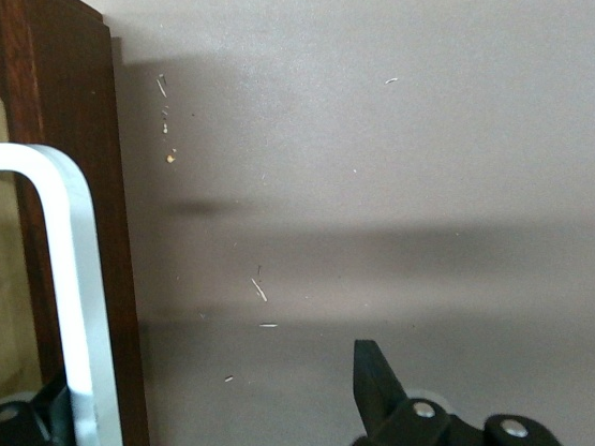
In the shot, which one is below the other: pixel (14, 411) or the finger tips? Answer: Pixel (14, 411).
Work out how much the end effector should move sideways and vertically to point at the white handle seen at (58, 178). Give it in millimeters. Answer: Left by 41 mm, up by 71 mm.
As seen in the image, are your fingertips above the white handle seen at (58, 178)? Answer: No.
